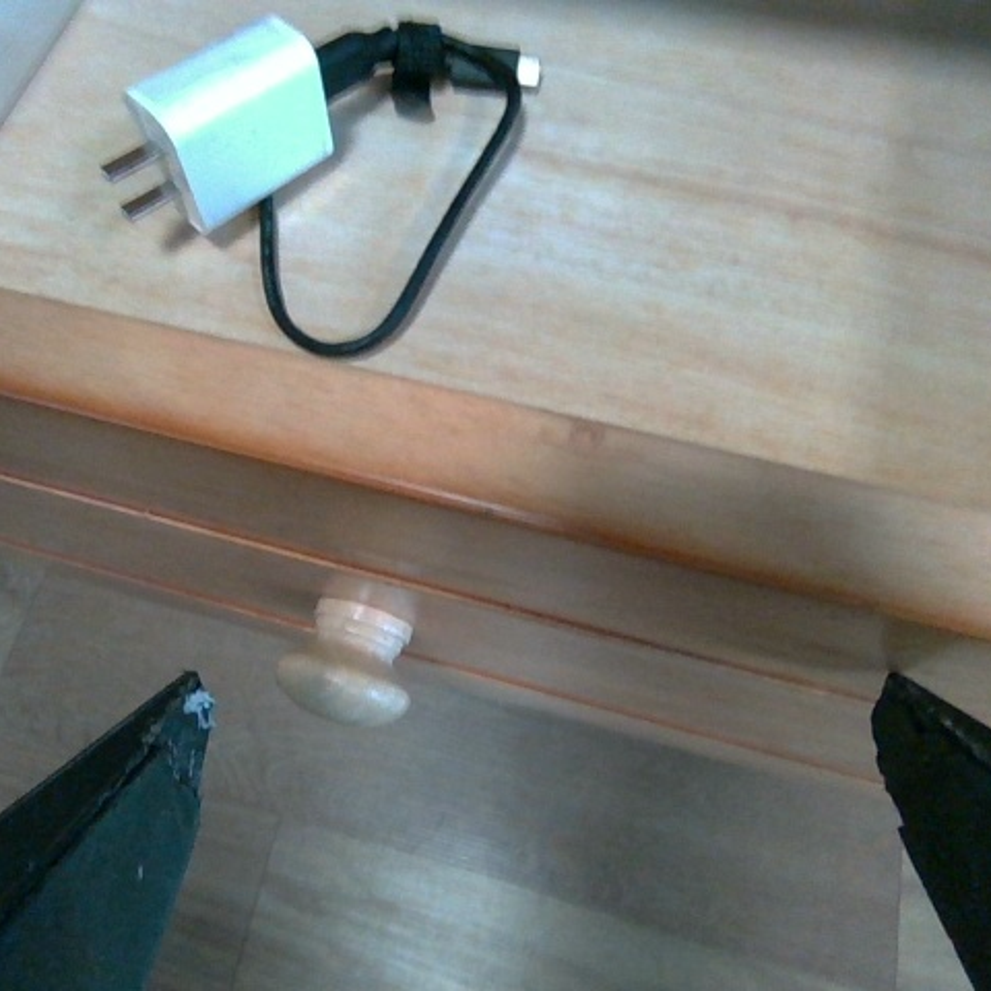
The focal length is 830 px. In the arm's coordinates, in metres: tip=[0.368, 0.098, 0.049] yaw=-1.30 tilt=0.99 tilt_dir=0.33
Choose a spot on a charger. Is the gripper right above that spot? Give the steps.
Charger: pixel (234, 120)
Spot straight below the gripper: (519, 861)
Gap right in the image ≈ -0.070 m
Gap up in the image ≈ 0.151 m
Image right, in the arm's axes = (cos(yaw), sin(yaw)) = (cos(-1.30), sin(-1.30)) = (0.267, -0.964)
Image up, in the arm's axes = (-sin(yaw), cos(yaw)) = (0.964, 0.267)
Move = gap right × image right + gap up × image up = -0.070 × (0.267, -0.964) + 0.151 × (0.964, 0.267) = (0.127, 0.108) m
Goal = tip + move = (0.368, 0.098) + (0.127, 0.108) = (0.495, 0.206) m
Distance to move = √(0.127² + 0.108²) = 0.167 m
Lined up (within 0.02 m)? 0.167 ≥ 0.02, so no
